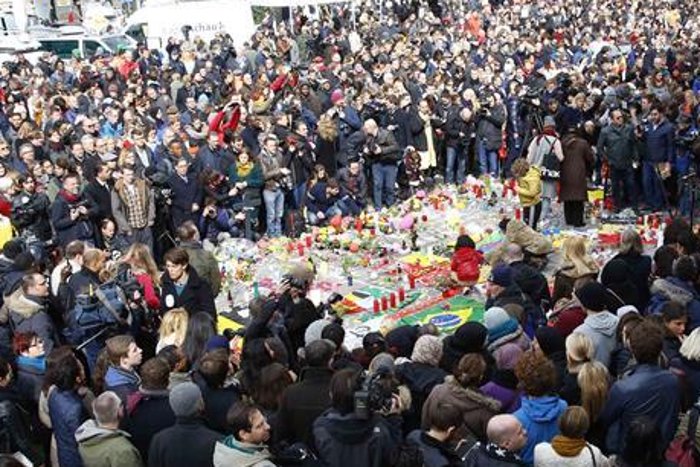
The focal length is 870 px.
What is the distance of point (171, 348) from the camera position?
611cm

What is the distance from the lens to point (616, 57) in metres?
22.3

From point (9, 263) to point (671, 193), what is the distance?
31.1 feet

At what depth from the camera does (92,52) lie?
27809 millimetres

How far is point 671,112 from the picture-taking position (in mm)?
13223

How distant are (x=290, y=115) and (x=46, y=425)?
29.6 ft

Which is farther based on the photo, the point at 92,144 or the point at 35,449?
the point at 92,144

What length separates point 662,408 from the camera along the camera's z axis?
5071 mm

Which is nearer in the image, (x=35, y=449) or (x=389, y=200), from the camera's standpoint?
(x=35, y=449)

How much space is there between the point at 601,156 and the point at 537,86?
186 inches

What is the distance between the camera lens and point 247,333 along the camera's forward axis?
277 inches

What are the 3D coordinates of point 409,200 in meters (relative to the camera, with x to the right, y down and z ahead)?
(0.98, -0.52, 14.09)

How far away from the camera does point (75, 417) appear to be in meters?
5.65

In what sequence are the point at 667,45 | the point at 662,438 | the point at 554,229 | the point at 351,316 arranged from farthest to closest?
1. the point at 667,45
2. the point at 554,229
3. the point at 351,316
4. the point at 662,438

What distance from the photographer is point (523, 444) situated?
438cm

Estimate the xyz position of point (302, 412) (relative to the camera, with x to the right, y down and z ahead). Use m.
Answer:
(-0.29, 1.11, 5.38)

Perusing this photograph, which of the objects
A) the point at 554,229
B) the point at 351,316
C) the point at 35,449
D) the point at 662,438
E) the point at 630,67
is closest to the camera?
the point at 662,438

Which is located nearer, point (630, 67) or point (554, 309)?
point (554, 309)

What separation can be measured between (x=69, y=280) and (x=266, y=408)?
9.56 ft

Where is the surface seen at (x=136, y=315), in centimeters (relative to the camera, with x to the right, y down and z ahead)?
(-179, 70, 755)

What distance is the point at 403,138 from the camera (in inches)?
563

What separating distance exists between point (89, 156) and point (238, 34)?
1562cm

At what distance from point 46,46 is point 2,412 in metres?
23.9
